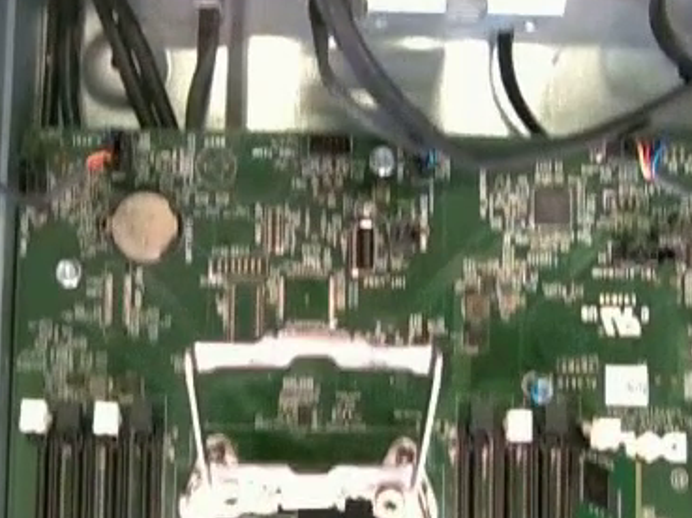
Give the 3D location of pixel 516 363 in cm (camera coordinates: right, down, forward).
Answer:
(5.1, 3.1, 22.8)

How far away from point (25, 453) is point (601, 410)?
0.172m

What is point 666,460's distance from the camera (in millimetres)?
230

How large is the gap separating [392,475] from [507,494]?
0.115 ft

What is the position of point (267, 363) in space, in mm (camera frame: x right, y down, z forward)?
(-23, 30, 215)

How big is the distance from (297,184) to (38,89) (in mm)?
91

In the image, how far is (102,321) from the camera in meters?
0.221

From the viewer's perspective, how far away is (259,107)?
0.239 m

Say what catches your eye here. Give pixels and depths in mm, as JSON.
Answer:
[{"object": "cpu cover", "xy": [306, 357], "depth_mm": 218}, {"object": "round coin battery", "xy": [147, 226], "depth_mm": 217}]

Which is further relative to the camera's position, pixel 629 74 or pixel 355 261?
pixel 629 74

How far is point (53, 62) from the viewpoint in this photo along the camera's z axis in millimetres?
234

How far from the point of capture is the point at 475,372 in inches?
8.95

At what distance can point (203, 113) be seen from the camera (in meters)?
0.238

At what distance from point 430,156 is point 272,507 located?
0.113 metres

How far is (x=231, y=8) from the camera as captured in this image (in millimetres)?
239

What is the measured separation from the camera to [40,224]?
0.220 metres

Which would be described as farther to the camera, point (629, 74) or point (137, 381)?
point (629, 74)
